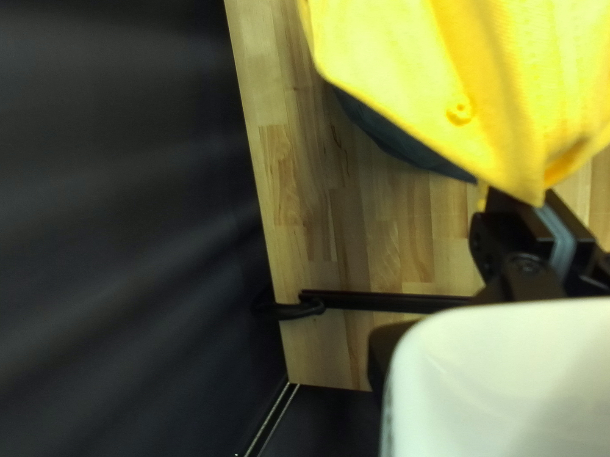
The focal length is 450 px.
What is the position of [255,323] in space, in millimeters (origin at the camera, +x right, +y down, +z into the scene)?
(-93, 180, 865)

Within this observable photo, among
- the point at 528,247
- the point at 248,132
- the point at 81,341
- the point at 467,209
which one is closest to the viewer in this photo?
the point at 528,247

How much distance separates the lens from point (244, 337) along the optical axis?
830 mm

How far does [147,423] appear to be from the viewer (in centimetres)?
60.8

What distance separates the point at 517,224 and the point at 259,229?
0.70 m

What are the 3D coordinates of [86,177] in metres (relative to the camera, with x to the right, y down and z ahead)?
(-0.227, -0.054, 0.482)

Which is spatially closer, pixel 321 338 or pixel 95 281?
pixel 95 281

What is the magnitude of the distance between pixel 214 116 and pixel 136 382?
380 mm

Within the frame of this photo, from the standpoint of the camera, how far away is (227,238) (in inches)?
29.30

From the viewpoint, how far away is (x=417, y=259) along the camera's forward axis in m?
0.60

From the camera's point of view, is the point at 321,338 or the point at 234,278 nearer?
the point at 321,338

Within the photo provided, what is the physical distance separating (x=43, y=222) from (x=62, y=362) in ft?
0.48

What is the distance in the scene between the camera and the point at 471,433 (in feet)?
0.20

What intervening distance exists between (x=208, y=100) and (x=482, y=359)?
643 millimetres

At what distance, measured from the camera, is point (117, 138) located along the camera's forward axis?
1.685 ft

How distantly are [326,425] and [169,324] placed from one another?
1.580 ft

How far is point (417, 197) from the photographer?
57.0 cm

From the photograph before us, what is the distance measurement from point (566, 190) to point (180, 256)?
50.3cm

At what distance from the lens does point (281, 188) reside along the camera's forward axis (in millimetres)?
634

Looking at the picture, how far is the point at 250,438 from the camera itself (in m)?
0.90

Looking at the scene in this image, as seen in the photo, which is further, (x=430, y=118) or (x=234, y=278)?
(x=234, y=278)

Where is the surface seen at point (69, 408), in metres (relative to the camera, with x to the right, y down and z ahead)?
(-0.246, 0.189, 0.494)

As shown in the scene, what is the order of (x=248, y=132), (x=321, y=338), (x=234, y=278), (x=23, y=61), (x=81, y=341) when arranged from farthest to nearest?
(x=234, y=278)
(x=321, y=338)
(x=248, y=132)
(x=81, y=341)
(x=23, y=61)
